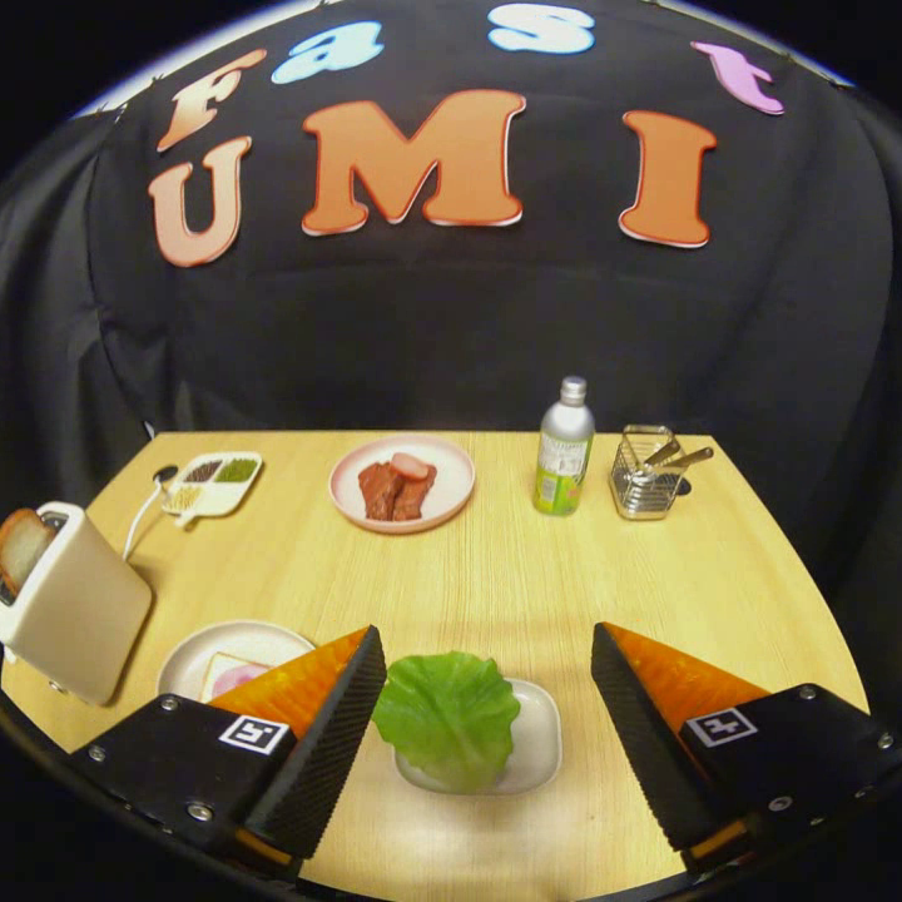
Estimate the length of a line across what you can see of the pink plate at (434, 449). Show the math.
Real size ≈ 20.9 cm
Edge pixels: (330, 497), (473, 471)
Size in the image = √((473 − 330)² + (497 − 471)²) = 145 px
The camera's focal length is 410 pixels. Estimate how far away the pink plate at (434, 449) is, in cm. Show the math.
Distance from the camera = focal length × real size / size in the image = 410 × 20.9 / 145 = 59.1 cm
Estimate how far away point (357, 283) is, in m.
0.619
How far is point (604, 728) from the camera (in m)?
0.278
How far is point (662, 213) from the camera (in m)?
0.497
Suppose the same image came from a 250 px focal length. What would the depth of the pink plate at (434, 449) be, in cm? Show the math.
Distance from the camera = focal length × real size / size in the image = 250 × 20.9 / 145 = 36.0 cm
